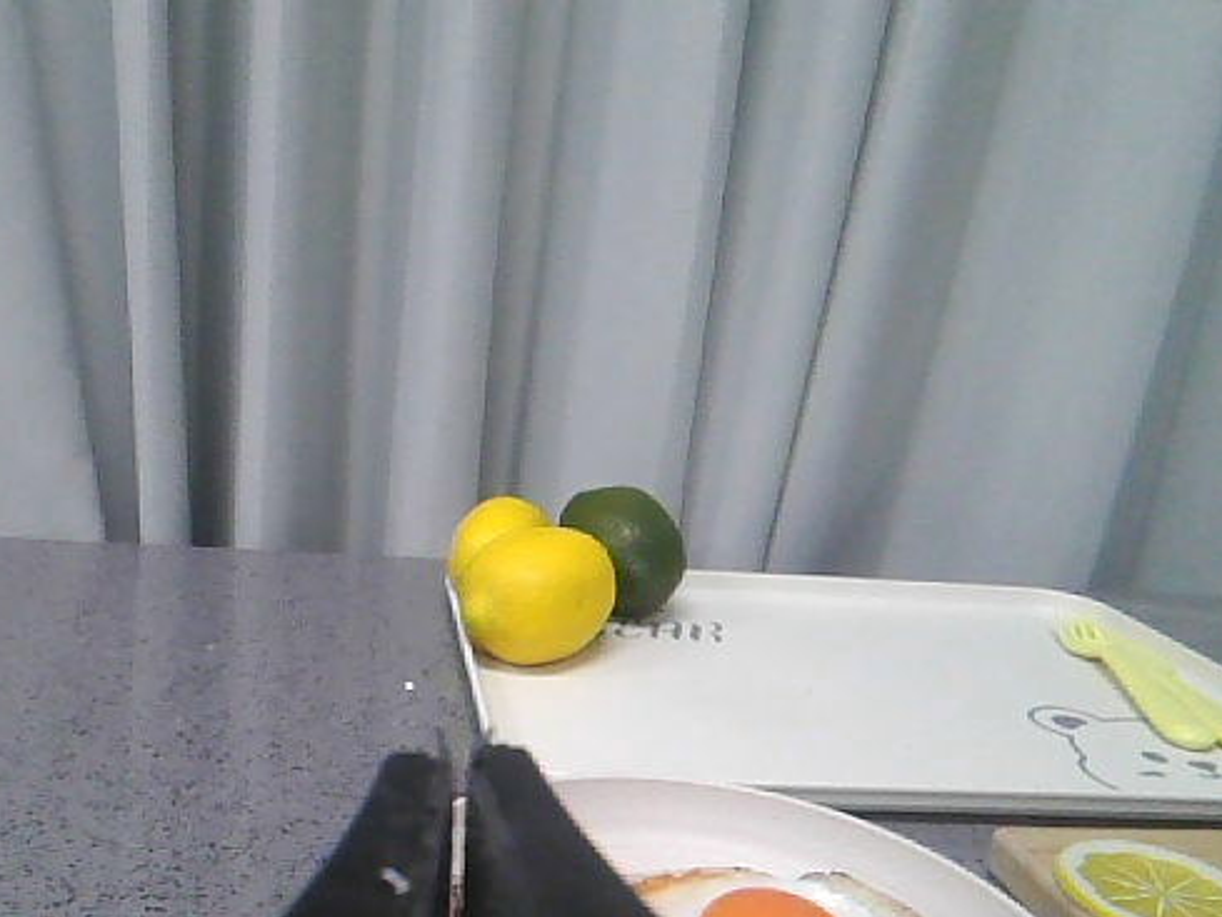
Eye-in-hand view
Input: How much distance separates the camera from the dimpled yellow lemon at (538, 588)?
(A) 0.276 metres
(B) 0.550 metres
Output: (B)
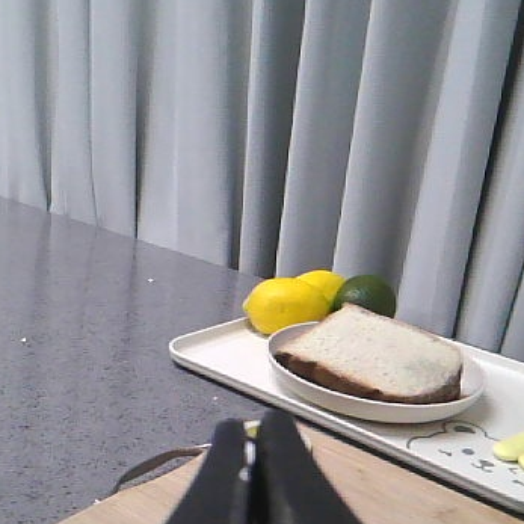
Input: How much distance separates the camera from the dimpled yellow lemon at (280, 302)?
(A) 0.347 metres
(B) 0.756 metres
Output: (B)
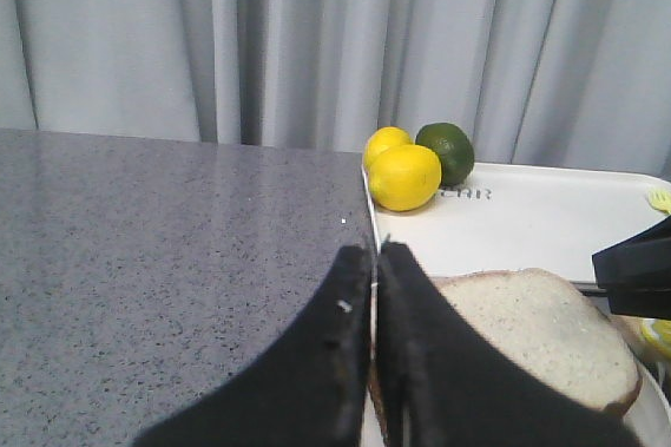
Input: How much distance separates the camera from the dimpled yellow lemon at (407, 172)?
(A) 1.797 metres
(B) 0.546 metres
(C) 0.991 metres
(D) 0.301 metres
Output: (B)
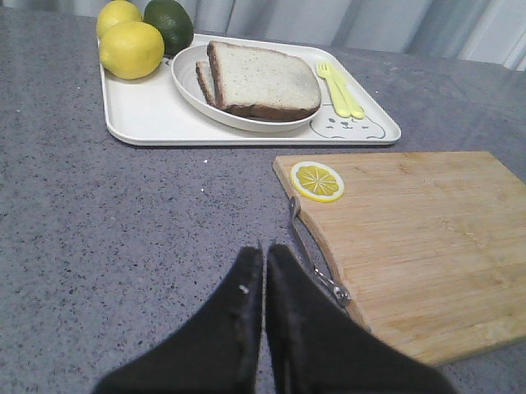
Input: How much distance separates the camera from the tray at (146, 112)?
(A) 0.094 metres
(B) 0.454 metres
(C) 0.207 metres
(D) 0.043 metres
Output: (B)
